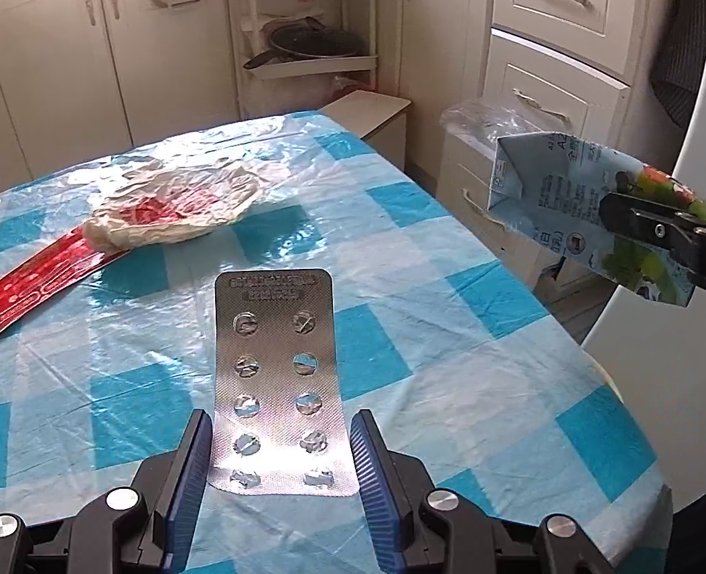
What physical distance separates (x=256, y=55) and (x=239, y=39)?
0.229 meters

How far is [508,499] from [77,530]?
16.7 cm

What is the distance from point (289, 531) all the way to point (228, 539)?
25mm

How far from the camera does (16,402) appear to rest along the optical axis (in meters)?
0.168

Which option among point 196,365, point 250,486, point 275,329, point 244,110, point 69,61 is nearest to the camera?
point 250,486

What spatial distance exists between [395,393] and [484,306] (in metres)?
0.086

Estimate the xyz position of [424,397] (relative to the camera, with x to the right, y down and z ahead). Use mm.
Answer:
(36, 54, 197)

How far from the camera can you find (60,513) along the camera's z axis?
0.131 metres

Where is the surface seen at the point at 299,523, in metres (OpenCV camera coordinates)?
(-0.018, 0.096, 0.147)

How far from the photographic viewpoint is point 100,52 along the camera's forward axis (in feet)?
2.953

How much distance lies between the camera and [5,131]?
872 mm

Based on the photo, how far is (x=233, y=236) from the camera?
11.17 inches

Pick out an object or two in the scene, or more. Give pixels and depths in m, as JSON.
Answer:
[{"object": "red wrapper", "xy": [33, 290], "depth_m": 0.230}, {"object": "crumpled plastic bag", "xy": [174, 203], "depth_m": 0.307}, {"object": "blue checked table", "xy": [67, 451], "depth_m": 0.155}, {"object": "silver blister pack", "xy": [274, 351], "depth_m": 0.139}]

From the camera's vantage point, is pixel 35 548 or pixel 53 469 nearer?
pixel 35 548

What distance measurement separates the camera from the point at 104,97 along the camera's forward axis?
99.4 cm

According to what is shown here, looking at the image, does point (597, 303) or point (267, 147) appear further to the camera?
point (597, 303)

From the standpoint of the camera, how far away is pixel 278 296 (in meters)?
0.145

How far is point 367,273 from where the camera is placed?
26.2cm
